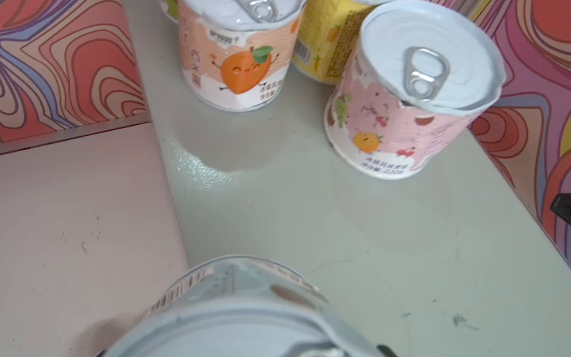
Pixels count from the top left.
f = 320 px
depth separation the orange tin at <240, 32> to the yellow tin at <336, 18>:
4 cm
